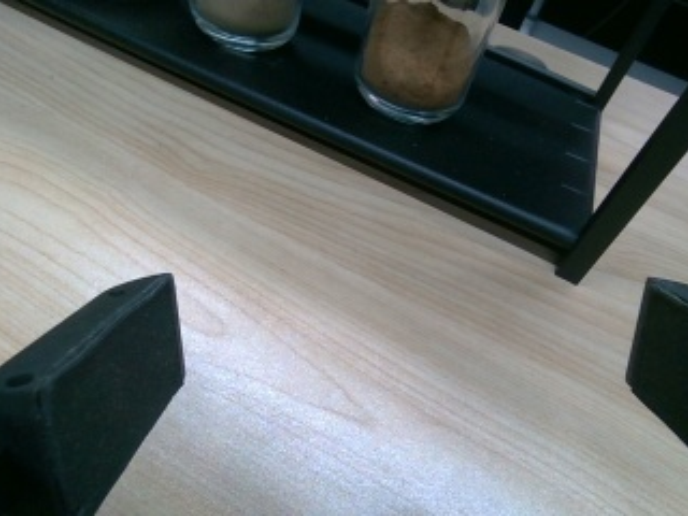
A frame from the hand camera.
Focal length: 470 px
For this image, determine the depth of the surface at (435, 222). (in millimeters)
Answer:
200 mm
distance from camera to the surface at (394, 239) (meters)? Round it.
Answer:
0.19 m
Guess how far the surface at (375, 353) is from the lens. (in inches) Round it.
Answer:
6 in
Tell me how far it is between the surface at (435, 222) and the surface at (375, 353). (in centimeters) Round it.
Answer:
8 cm
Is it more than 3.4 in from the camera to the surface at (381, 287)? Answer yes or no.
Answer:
Yes
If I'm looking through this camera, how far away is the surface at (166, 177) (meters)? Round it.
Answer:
0.18 m
